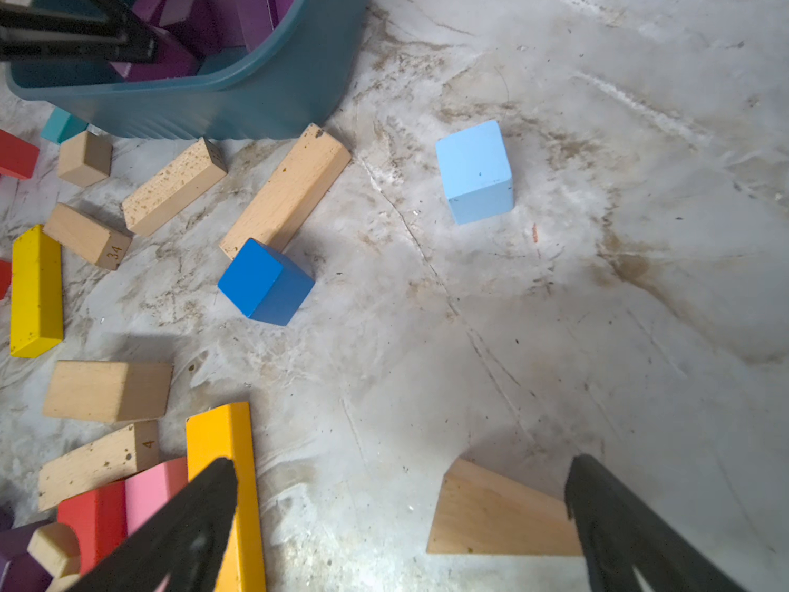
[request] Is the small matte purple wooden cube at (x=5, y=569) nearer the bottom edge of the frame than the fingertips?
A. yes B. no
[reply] A
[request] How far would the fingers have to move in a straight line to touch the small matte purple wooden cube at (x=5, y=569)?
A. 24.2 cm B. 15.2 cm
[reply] A
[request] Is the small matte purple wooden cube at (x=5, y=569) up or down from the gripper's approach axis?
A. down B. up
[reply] A
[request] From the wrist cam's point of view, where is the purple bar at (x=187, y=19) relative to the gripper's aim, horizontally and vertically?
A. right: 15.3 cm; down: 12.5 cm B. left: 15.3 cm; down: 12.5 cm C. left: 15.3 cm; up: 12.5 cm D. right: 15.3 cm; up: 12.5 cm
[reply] C
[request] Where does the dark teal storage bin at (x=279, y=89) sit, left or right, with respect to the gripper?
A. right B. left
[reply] B
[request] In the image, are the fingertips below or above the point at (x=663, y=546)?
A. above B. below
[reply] A
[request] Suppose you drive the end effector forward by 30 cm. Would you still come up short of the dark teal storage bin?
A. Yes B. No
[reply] B
